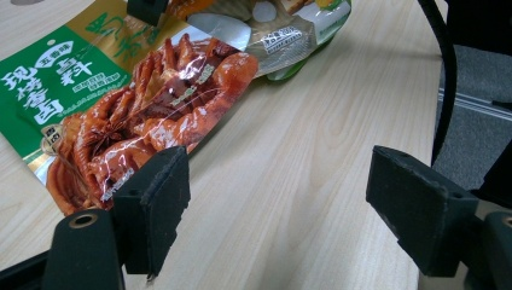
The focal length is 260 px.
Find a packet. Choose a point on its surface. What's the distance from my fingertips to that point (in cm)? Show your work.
Where the fingertips would meet: pixel (279, 160), depth ≈ 11.2 cm
Packet: pixel (120, 88), depth ≈ 21.3 cm
Forward = object depth - fingertip depth = 21.3 - 11.2 = 10.1 cm
Right of the fingertips ≈ -12.1 cm
Down from the fingertips ≈ -5.2 cm
Total distance = sqrt(forward^2 + right^2 + down^2) = sqrt(10.1^2 + (-12.1)^2 + (-5.2)^2) = 16.6 cm
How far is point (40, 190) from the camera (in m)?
0.176
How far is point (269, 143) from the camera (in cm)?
20.0
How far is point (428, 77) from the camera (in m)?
0.246
